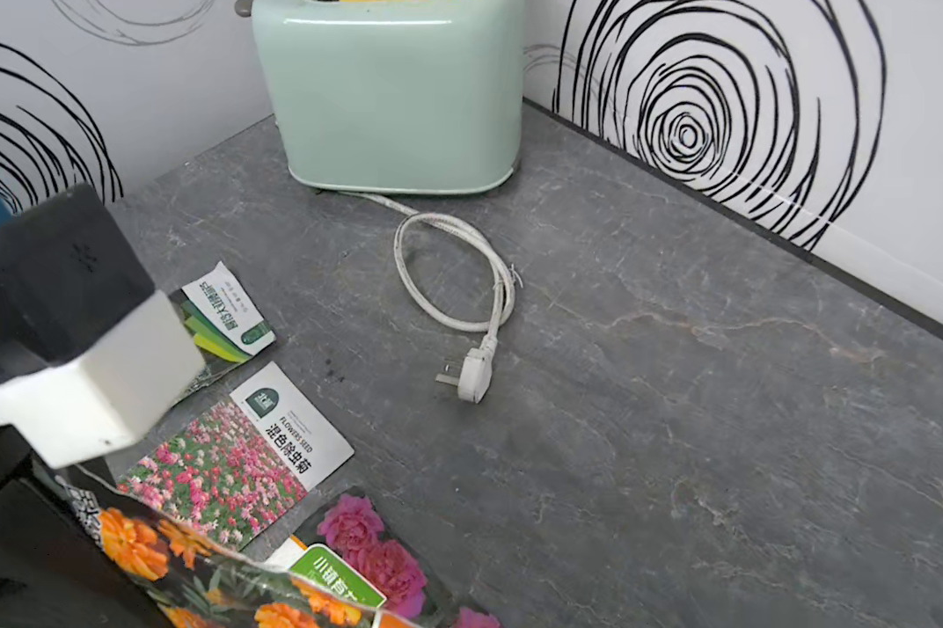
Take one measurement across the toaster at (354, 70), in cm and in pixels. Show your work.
Real span ≈ 22.0 cm
Endpoints: (263, 70), (522, 70)
Span in pixels = 522 - 263 = 259 px
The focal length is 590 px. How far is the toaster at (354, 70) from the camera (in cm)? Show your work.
Distance = focal length · real span / span in pixels = 590 · 22.0 / 259 = 50.1 cm
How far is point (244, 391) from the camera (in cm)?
47.4
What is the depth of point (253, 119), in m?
0.759
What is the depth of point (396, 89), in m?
0.487
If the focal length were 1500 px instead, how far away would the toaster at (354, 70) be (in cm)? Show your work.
Distance = focal length · real span / span in pixels = 1500 · 22.0 / 259 = 127.4 cm
